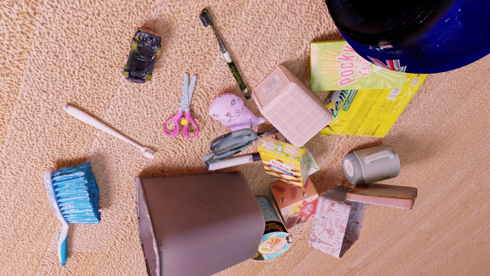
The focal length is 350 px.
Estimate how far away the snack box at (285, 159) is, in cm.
71.3
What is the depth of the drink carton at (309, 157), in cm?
74.8
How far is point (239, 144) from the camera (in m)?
0.659
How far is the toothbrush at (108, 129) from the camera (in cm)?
60.6
